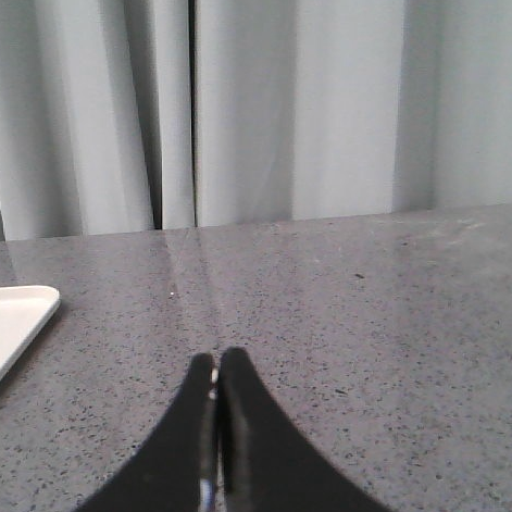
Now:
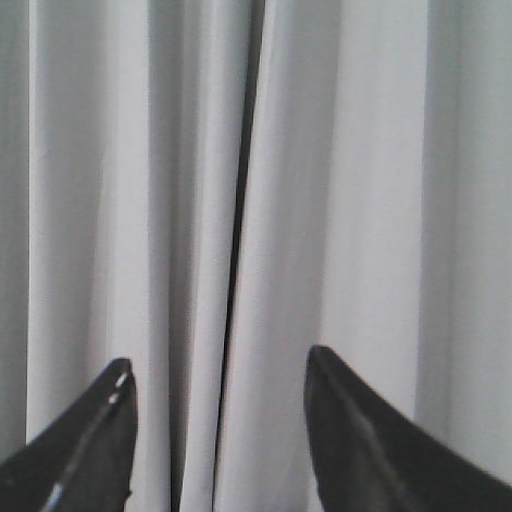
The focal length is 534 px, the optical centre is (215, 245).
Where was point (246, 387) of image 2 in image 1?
[217, 78]
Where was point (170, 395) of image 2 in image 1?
[137, 102]
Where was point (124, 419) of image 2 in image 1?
on the gripper
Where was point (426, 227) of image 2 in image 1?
out of view
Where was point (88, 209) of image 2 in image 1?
out of view
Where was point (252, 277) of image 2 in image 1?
out of view
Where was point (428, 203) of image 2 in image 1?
out of view
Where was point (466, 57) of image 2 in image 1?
out of view
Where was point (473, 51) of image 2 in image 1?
out of view
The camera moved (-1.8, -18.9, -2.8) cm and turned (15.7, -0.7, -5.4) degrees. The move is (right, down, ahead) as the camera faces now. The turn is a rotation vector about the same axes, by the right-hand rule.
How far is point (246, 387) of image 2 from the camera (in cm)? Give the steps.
Same point in image 1: (217, 78)
Lens distortion: small
Without the rotation = (217, 78) rotated by (-15.7, 0.7, 5.4) degrees = (232, 230)
Disparity in y = 230 - 387 = -157 px
Pixels from centre = 230 - 245 = -15 px
Depth = (focal length · move down - pixels from centre · move ahead) / disparity = (534 · (-18.9) - (-15) · (-2.8)) / (-157) = (-10092.6 - 42) / (-157) = -10134.6 / (-157) = 64.6 cm
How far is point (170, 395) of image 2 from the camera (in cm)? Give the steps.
Same point in image 1: (137, 102)
Lens distortion: small
Without the rotation = (137, 102) rotated by (-15.7, 0.7, 5.4) degrees = (153, 245)
Disparity in y = 245 - 395 = -150 px
Pixels from centre = 245 - 245 = 0 px
Depth = (focal length · move down - pixels from centre · move ahead) / disparity = (534 · (-18.9) - 0 · (-2.8)) / (-150) = (-10092.6 - 0) / (-150) = -10092.6 / (-150) = 67.3 cm
